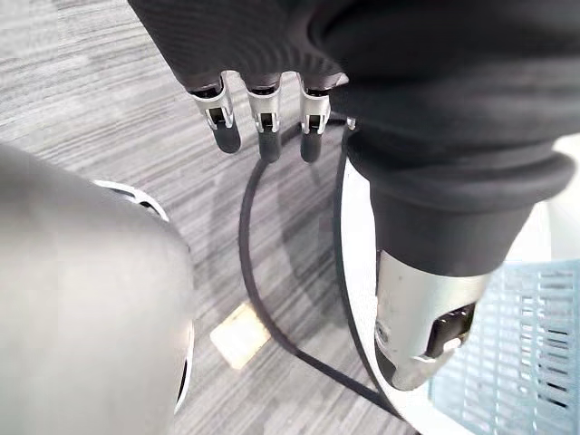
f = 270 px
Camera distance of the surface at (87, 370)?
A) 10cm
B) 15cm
A
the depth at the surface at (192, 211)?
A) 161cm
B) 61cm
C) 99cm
B
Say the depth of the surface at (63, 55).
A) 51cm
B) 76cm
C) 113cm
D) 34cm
A
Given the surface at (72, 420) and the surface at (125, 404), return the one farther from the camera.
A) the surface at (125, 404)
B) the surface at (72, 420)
A
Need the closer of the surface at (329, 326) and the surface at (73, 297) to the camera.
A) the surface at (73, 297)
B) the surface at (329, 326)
A
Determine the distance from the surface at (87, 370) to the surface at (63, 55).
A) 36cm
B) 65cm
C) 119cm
B
